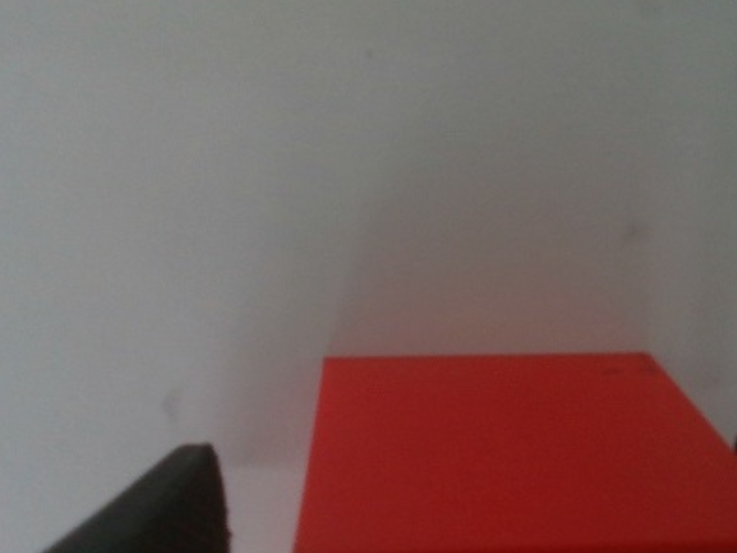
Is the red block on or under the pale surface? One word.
On
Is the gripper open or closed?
The gripper is open.
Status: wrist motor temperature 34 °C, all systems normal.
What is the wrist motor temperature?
The wrist motor temperature is 34 °C.
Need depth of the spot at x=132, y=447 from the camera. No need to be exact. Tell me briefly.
140 mm, roughly.
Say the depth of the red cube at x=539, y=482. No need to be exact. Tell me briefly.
Looks like 95 mm.
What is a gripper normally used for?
It is normally used for grasping and holding objects.
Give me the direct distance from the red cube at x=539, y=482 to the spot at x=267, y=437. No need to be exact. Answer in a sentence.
The distance is about 57 mm.
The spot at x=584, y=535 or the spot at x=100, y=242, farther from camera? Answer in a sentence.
The spot at x=100, y=242 lies farther out.
